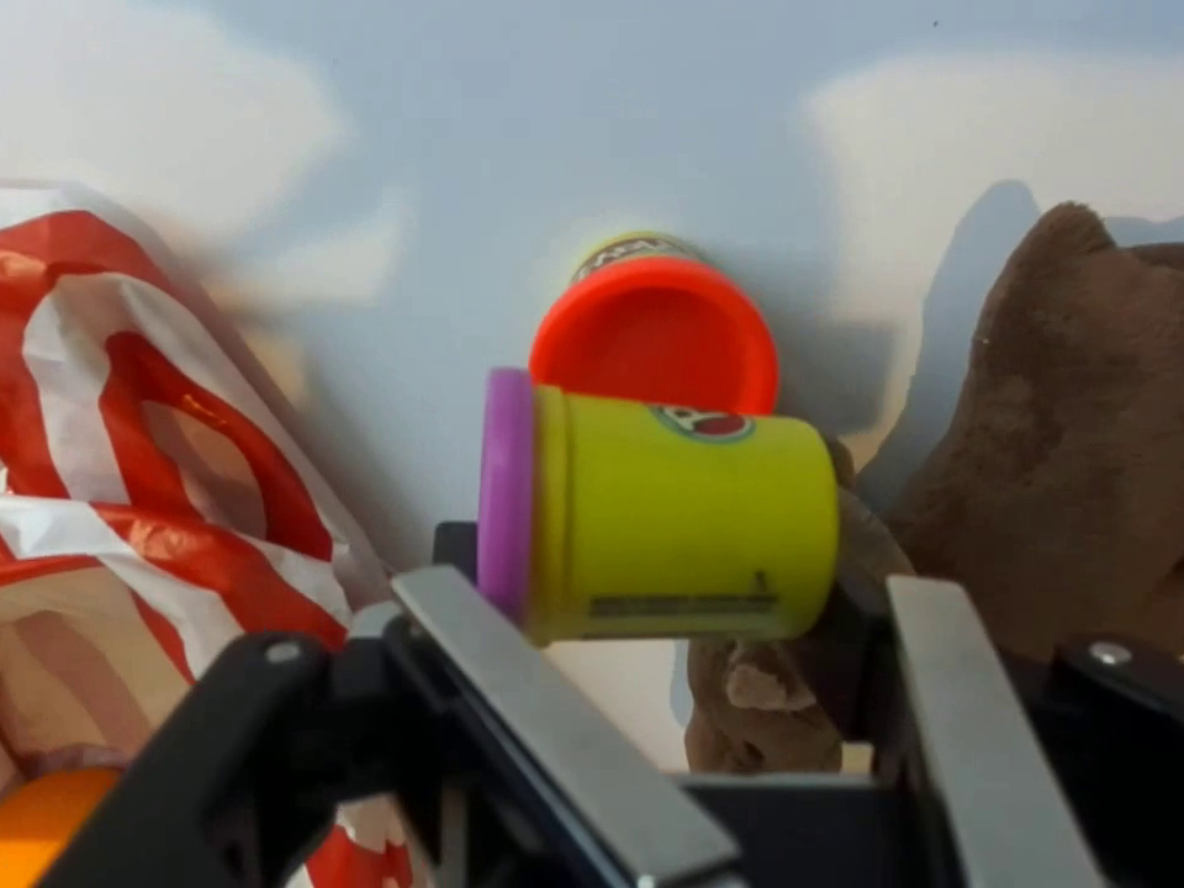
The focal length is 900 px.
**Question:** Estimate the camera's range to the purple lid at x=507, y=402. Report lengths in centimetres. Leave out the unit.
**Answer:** 13.9

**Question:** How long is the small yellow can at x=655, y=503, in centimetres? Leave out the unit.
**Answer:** 5.8

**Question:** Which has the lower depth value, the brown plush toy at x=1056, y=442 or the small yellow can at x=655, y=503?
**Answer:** small yellow can

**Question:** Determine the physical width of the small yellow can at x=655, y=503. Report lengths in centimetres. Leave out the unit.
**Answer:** 3.7

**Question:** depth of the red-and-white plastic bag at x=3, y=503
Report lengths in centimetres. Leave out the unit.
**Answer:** 21.6

